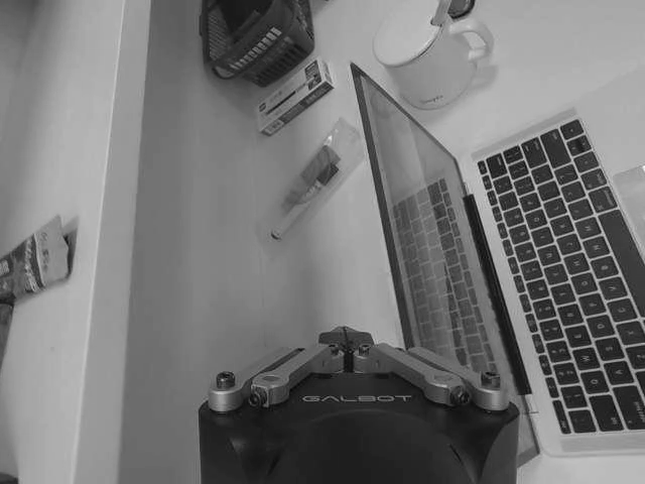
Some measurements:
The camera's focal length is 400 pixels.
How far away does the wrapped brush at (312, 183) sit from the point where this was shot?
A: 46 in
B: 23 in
B: 23 in
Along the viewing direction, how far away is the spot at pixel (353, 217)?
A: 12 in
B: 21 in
B: 21 in
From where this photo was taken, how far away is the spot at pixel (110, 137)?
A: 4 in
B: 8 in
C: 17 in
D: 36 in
B: 8 in
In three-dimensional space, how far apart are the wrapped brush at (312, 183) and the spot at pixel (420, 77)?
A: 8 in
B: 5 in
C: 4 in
A: 8 in
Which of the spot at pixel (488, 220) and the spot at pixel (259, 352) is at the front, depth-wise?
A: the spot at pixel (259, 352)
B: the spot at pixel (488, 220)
B: the spot at pixel (488, 220)
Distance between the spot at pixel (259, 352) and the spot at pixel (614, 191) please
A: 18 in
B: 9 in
A: 18 in
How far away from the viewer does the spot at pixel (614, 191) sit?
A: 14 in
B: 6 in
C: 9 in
A: 14 in
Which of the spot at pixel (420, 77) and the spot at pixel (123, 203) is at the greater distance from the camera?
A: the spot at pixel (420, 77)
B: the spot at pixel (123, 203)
A: the spot at pixel (420, 77)
